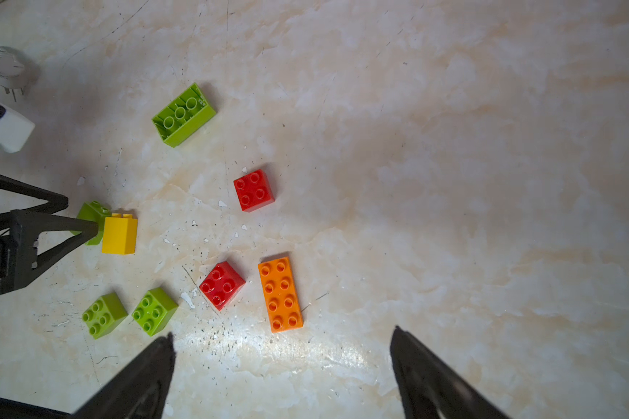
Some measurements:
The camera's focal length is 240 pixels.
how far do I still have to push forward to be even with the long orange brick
Estimated 117 mm.
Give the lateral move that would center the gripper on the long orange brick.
3 mm to the left, approximately.
